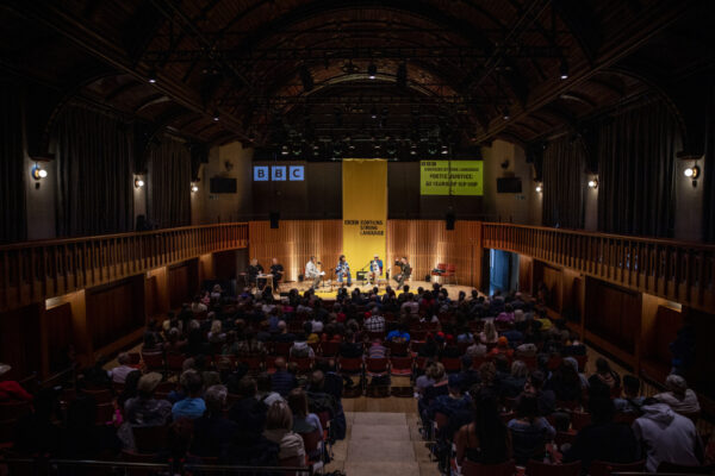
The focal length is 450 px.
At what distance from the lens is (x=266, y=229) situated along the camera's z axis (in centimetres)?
2014

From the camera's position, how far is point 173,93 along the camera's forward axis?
11461 mm

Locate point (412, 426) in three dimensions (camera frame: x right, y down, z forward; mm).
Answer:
(846, 2884, 6918)

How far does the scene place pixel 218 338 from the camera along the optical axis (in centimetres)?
860

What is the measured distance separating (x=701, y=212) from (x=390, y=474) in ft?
25.3

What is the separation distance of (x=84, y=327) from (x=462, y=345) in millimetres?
8649

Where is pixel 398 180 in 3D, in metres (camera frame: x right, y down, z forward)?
(2.09, -2.93, 23.00)

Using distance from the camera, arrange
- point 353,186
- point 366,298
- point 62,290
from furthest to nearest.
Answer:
point 353,186 → point 366,298 → point 62,290

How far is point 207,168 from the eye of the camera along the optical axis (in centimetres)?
1931

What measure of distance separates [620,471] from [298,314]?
785 centimetres

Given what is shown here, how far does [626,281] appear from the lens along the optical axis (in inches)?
365

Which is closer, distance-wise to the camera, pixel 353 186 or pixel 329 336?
pixel 329 336

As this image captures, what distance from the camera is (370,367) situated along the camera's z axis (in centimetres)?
792

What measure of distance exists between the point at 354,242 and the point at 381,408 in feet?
40.0

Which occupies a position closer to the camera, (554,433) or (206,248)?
(554,433)

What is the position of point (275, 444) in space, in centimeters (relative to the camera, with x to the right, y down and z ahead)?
(-70, 177, 387)

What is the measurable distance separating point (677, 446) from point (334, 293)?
47.6 feet

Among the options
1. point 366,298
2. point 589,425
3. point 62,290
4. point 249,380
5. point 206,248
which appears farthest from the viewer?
point 206,248

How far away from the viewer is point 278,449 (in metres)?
3.85

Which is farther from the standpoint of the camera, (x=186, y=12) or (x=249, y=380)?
(x=186, y=12)

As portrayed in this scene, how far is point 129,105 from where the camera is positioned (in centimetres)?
1246

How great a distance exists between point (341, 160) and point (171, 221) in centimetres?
910

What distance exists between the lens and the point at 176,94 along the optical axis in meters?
11.7
